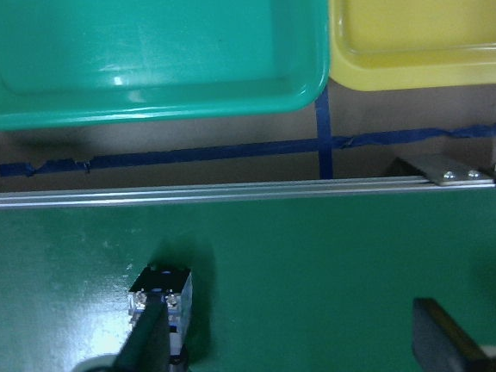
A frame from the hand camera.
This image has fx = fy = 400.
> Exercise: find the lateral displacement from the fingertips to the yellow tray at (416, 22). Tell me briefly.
3.7 inches to the right.
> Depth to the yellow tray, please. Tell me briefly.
10.7 inches or so.
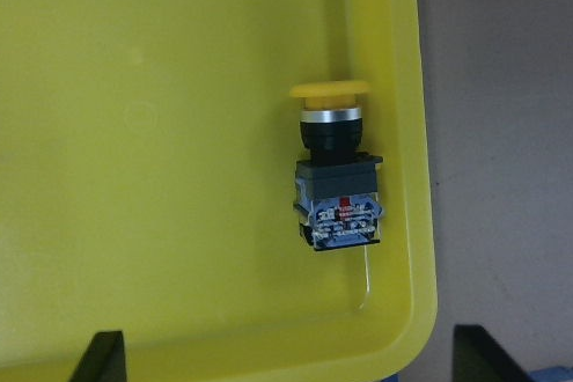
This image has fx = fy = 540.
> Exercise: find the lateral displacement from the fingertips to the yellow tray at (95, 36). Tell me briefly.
3.3 inches to the left.
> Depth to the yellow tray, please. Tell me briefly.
10.0 inches or so.
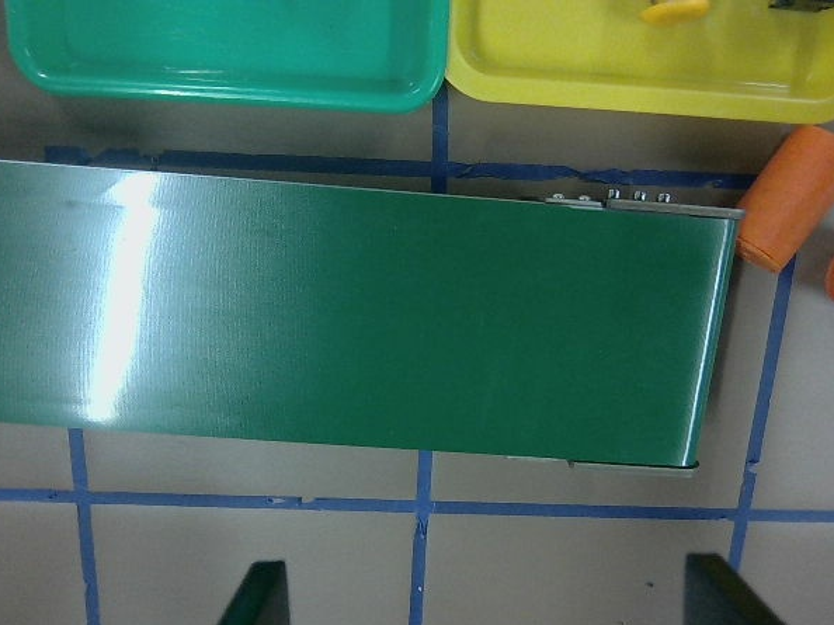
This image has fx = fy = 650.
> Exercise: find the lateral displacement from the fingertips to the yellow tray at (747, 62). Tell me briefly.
7.2 inches to the right.
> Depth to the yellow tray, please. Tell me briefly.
15.9 inches or so.
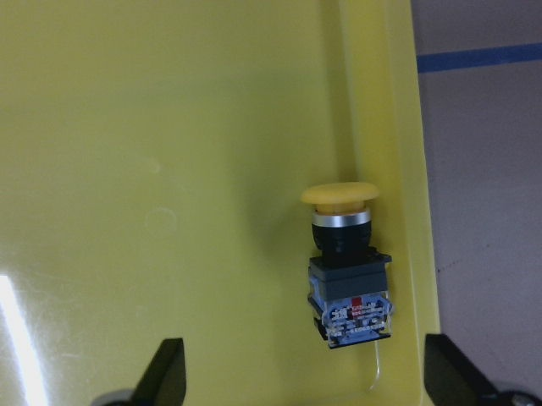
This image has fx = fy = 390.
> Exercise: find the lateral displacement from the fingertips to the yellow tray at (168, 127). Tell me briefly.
2.5 inches to the left.
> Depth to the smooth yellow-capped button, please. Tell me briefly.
7.3 inches or so.
